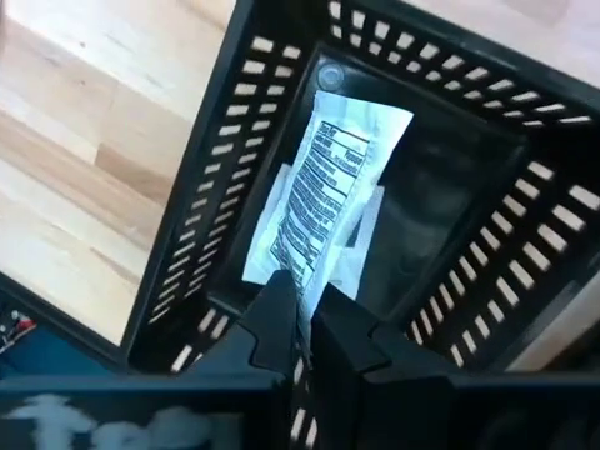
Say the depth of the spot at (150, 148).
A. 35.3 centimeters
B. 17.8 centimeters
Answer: B
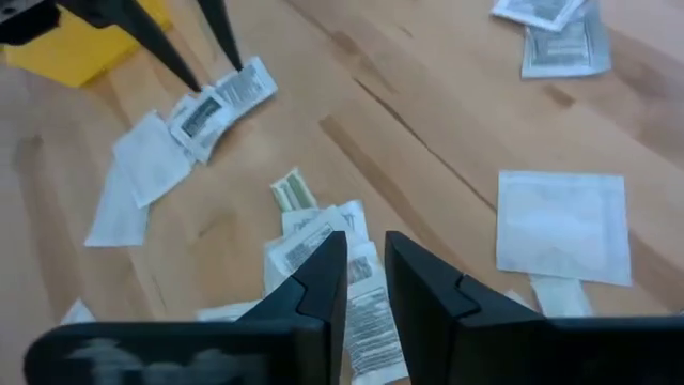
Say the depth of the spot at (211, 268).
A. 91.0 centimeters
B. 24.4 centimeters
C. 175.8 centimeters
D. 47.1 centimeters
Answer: B
